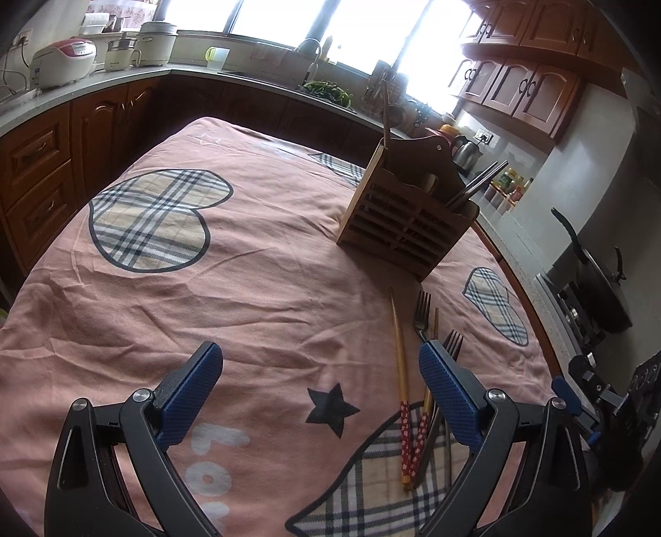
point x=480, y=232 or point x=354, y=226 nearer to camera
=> Point x=354, y=226 is nearer the lens.
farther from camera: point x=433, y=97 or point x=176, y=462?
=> I think point x=433, y=97.
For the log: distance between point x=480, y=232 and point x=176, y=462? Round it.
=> I get 0.86 meters.
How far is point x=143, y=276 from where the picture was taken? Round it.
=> Depth: 0.18 meters.
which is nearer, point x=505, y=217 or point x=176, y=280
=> It's point x=176, y=280.
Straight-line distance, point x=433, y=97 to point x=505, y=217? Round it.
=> It's about 1.37 meters.
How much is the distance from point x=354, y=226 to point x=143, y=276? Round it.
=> I'd say 0.24 meters.
